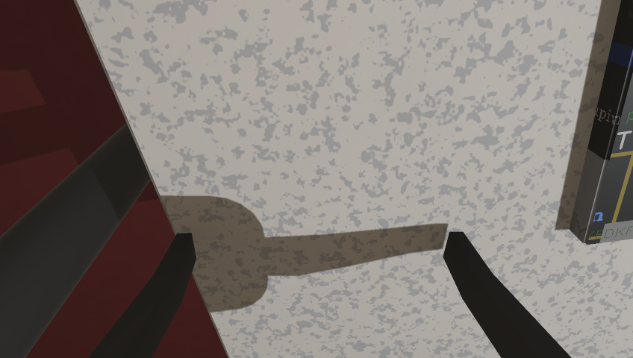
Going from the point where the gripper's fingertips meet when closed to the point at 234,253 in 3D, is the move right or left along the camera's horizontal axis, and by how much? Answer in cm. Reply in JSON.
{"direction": "left", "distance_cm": 3.7}

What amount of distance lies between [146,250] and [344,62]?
1.16m

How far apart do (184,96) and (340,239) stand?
0.268 feet

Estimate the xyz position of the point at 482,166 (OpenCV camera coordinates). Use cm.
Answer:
(6.2, -0.5, 14.2)

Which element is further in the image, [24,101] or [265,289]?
[24,101]

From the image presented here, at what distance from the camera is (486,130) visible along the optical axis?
13.5cm

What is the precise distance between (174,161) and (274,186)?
37 millimetres

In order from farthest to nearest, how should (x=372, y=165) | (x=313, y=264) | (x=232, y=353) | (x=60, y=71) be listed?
(x=60, y=71), (x=232, y=353), (x=313, y=264), (x=372, y=165)

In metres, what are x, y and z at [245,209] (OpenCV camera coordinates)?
(-0.028, 0.012, 0.149)

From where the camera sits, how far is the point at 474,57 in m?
0.12

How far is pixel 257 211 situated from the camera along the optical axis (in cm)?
15.0

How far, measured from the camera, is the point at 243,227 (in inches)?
6.05

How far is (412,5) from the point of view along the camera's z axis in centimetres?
11.4

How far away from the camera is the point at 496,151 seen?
5.47 inches

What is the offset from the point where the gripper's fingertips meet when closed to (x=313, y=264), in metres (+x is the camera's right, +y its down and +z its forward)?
(-0.004, 0.011, 0.013)

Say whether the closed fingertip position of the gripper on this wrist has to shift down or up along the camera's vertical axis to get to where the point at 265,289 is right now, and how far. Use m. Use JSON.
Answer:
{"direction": "down", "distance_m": 0.024}

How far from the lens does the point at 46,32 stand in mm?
820

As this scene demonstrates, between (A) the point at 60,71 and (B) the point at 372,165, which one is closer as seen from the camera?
(B) the point at 372,165

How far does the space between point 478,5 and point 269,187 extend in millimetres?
92

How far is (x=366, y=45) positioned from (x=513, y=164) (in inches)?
2.86

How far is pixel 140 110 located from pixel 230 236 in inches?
2.33

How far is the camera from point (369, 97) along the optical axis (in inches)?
5.03

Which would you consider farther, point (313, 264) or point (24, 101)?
point (24, 101)

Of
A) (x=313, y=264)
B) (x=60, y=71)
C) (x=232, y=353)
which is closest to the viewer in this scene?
(x=313, y=264)

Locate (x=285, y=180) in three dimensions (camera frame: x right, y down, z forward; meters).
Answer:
(-0.012, 0.001, 0.143)

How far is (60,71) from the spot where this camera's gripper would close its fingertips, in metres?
0.96

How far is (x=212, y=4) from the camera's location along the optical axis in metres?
0.11
